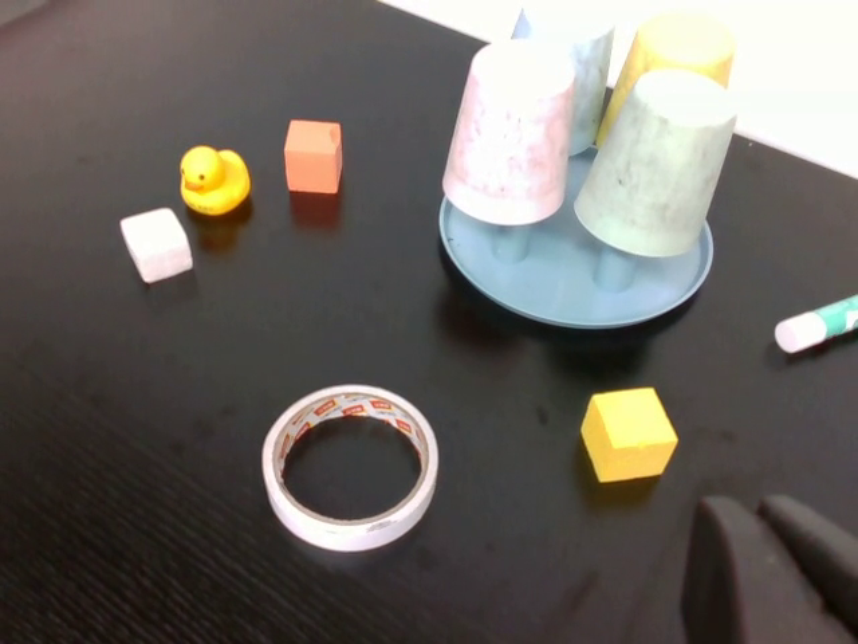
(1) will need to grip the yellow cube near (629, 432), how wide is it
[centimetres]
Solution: I'd say 5.0 centimetres.
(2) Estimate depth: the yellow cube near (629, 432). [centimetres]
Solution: Somewhere near 42.5 centimetres.
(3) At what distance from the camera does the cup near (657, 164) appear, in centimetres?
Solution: Looks like 44.4 centimetres.
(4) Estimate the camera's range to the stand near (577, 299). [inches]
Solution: Its depth is about 20.9 inches.
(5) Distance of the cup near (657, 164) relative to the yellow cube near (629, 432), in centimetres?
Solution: 14.7 centimetres or so.
